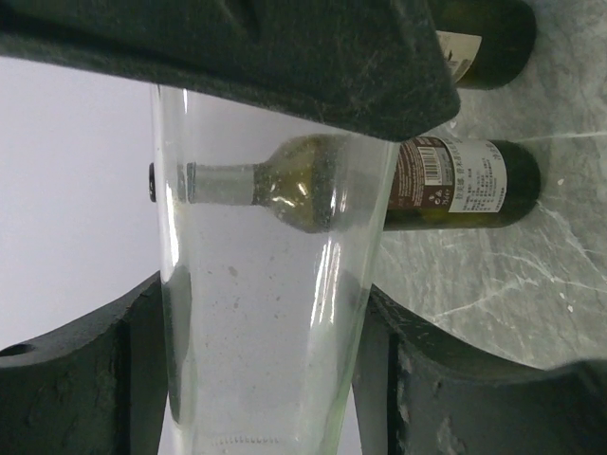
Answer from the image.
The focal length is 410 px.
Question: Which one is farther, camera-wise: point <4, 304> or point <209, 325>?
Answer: Point <4, 304>

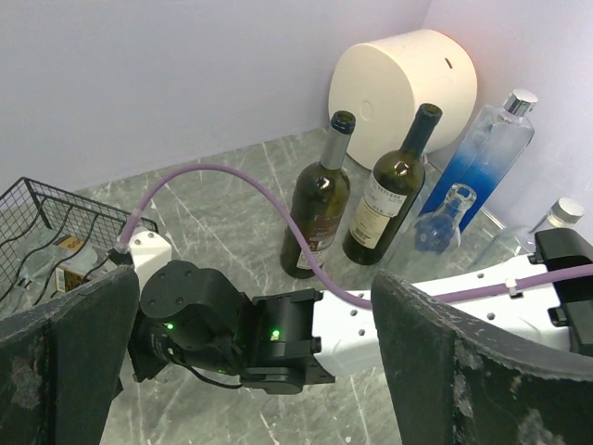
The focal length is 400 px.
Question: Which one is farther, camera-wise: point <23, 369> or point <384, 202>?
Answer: Point <384, 202>

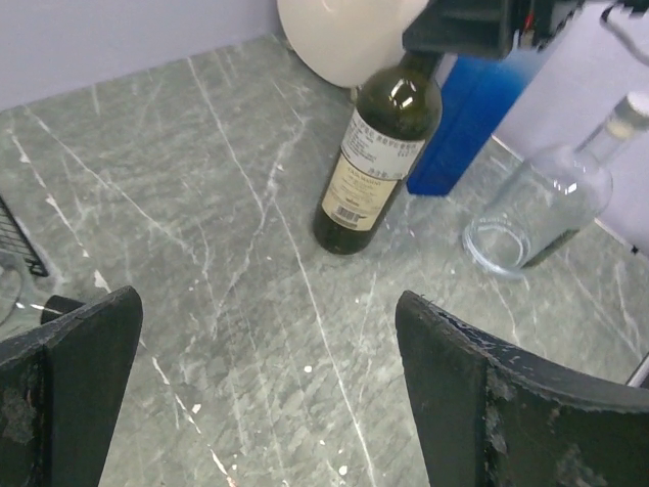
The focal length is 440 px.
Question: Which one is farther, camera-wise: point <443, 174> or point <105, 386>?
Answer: Point <443, 174>

